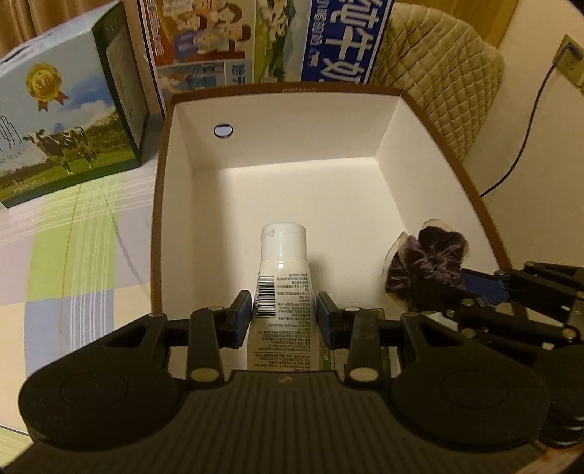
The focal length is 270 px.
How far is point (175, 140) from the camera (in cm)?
21.9
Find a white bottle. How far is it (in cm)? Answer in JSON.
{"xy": [284, 336], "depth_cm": 13.0}
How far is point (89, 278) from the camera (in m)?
0.240
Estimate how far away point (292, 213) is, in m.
0.297
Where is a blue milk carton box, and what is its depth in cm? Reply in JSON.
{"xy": [73, 107], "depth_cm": 20.3}
